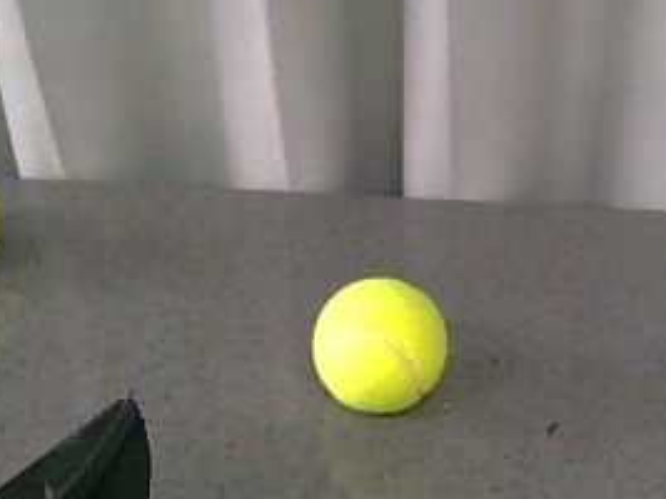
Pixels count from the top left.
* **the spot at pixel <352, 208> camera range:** 715 mm
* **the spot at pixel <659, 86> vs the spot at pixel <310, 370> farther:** The spot at pixel <659, 86>
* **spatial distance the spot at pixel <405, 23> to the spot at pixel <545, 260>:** 182 mm
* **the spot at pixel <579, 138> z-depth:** 697 mm
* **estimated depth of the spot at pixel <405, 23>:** 654 mm
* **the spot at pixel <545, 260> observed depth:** 645 mm
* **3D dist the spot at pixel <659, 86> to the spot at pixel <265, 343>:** 314 mm
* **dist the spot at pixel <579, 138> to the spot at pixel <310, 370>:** 278 mm
